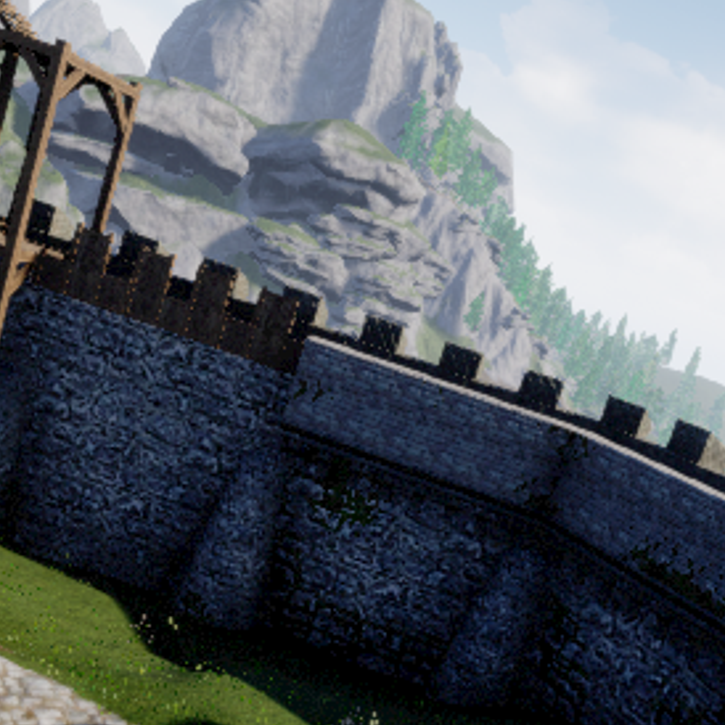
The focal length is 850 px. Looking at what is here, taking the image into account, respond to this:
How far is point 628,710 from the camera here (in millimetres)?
19967

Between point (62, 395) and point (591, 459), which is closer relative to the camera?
point (591, 459)

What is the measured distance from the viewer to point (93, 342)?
27271 mm

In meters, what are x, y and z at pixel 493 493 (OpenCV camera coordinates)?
(3.82, 3.82, 23.64)

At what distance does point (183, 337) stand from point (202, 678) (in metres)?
10.7

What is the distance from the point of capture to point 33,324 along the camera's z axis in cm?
2778

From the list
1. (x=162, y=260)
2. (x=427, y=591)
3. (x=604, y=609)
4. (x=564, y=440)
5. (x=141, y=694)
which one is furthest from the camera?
(x=162, y=260)

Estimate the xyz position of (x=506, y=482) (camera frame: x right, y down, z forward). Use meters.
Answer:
(4.18, 3.50, 23.52)

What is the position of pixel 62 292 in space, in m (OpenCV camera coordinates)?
(-8.81, -1.94, 27.38)

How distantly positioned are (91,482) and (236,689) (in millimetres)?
10689

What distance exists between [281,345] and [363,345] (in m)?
3.92

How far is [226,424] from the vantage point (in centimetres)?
2625

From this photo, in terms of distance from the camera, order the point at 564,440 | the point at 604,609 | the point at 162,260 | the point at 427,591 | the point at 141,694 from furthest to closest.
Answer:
the point at 162,260 > the point at 427,591 > the point at 564,440 > the point at 604,609 > the point at 141,694

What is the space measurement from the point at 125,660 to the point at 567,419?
48.8 feet

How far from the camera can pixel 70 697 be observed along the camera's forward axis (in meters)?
16.1

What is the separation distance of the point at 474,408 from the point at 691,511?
6.89m

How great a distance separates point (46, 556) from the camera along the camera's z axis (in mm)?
27951

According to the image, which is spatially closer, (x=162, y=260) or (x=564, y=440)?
(x=564, y=440)

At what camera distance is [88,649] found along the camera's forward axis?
20300mm

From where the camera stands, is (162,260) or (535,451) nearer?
(535,451)

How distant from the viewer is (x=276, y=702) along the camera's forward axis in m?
18.9

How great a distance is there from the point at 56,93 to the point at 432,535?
16502mm

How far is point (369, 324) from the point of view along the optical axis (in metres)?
29.0
